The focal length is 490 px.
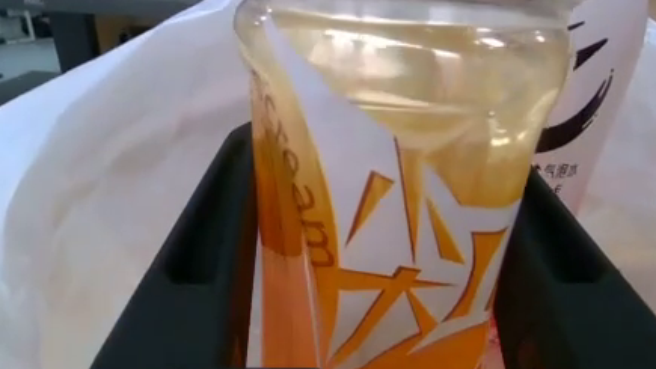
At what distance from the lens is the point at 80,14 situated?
1.434ft

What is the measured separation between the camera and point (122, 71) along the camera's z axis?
0.139m

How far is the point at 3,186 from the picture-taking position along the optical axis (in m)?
0.128

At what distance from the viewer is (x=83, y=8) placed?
1.355ft
